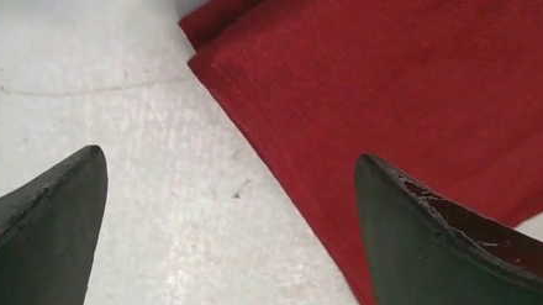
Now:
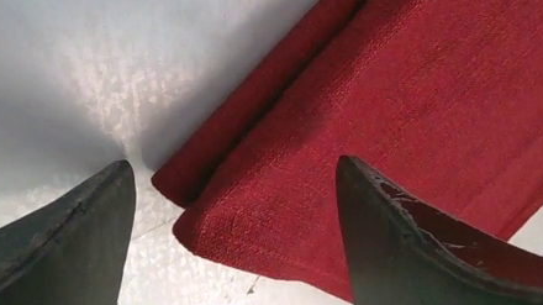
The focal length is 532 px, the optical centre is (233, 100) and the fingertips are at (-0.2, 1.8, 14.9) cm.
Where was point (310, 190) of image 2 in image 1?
[311, 85]
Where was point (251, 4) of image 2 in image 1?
out of view
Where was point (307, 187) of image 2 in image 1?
[309, 80]
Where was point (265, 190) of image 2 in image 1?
[273, 57]
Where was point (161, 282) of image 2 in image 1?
[160, 144]
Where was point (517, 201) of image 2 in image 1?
[507, 202]
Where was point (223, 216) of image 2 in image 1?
[233, 62]
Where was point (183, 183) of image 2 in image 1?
[206, 26]
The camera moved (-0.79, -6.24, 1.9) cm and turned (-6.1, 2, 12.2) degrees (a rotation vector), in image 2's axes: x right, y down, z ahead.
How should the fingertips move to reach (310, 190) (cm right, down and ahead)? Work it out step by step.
Match in image 1: (311, 85)
Lens distortion: small
Corrected for the turn = (311, 85) rotated by (6.1, -2, -12.2) degrees = (282, 14)
Shift in y = 14 - 190 = -176 px
Pixels from centre = 14 - 100 = -86 px
Depth = (focal length * move down - pixels from centre * move ahead) / shift = (532 * (-6.24) - (-86) * 1.9) / (-176) = (-3319.68 - (-163.4)) / (-176) = -3156.28 / (-176) = 17.9 cm
Right of the camera = (x - centre x) * depth / focal length = (310 - 233) * 17.9 / 532 = 2.6 cm
Down from the camera = (y - centre y) * depth / focal length = (190 - 100) * 17.9 / 532 = 3.0 cm
From the fingertips = (right, down, depth) - fingertips = (2.6, 3.0, 17.9) - (-0.2, 1.8, 14.9) = (2.8, 1.2, 3.0) cm
Between the fingers? no
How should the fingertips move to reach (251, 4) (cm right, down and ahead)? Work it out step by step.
Match in image 1: out of view, so can't triangulate
Depth: about 14.2 cm
Right of the camera = (x - centre x) * depth / focal length = (251 - 233) * 14.2 / 532 = 0.5 cm
Down from the camera = (y - centre y) * depth / focal length = (4 - 100) * 14.2 / 532 = -2.6 cm
From the fingertips = (right, down, depth) - fingertips = (0.5, -2.6, 14.2) - (-0.2, 1.8, 14.9) = (0.7, -4.4, -0.7) cm
Between the fingers? no
